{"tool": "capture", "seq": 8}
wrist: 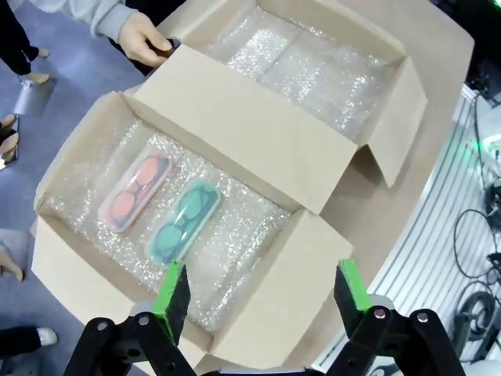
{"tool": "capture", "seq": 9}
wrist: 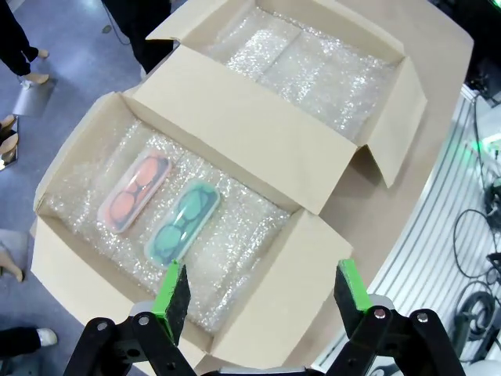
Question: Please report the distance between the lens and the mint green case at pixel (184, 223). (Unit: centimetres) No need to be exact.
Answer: 48 centimeters

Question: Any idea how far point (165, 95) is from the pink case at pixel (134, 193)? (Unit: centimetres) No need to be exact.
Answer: 18 centimeters

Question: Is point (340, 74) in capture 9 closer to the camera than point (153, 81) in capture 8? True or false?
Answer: False

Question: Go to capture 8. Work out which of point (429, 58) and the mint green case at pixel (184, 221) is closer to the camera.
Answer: The mint green case at pixel (184, 221)

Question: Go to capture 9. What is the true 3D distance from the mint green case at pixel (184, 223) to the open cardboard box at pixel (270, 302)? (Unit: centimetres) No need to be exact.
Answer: 20 centimeters

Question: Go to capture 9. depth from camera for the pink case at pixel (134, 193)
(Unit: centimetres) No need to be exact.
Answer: 49 centimeters

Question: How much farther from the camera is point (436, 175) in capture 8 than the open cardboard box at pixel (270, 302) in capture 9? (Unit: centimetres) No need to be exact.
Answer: 30 centimeters

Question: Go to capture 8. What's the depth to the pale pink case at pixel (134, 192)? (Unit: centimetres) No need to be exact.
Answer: 49 centimeters

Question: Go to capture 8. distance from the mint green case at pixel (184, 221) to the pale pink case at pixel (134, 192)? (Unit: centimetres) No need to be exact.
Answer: 11 centimeters

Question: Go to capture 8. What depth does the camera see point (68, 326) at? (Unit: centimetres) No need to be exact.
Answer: 124 centimeters

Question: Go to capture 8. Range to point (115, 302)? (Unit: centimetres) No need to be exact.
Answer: 37 centimeters

